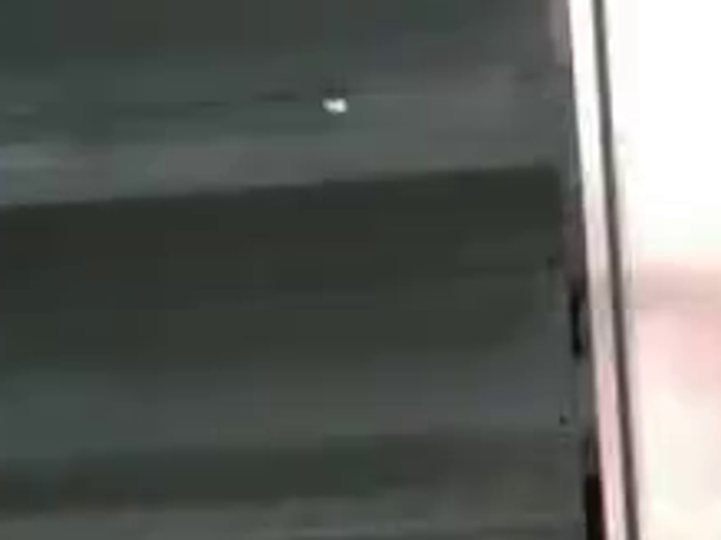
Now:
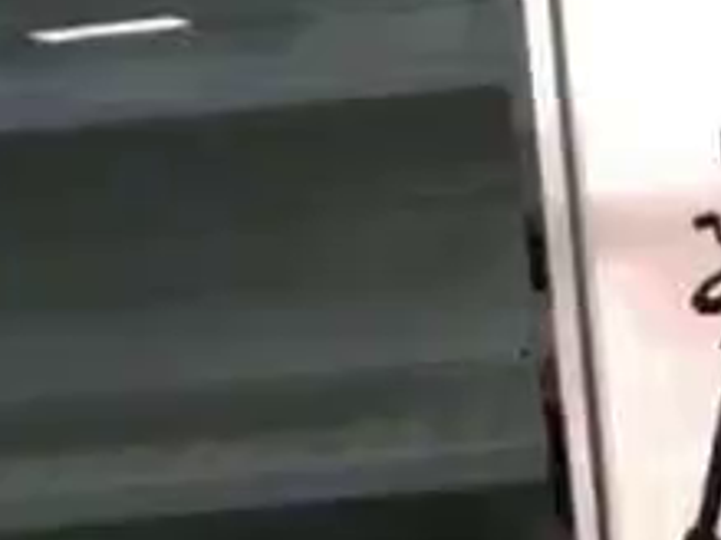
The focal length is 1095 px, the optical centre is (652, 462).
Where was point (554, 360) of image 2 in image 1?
[595, 434]
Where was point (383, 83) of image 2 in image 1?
[435, 161]
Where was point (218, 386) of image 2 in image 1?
[261, 448]
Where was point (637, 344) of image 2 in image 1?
[675, 415]
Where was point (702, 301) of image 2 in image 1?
out of view
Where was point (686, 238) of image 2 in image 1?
out of view
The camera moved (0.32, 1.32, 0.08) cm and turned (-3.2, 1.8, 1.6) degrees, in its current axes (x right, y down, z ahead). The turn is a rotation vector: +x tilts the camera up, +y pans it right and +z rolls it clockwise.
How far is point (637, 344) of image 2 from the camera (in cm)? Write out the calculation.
Same point in image 1: (675, 415)
Lens distortion: small
Corrected for the turn = (675, 415) rotated by (3.2, -1.8, -1.6) degrees = (638, 353)
Parallax in y = 353 − 344 = 9 px, too small to triangulate
Depth ≈ 155.5 cm
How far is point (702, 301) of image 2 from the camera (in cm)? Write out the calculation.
Same point in image 1: out of view, so can't triangulate
Depth ≈ 131.7 cm
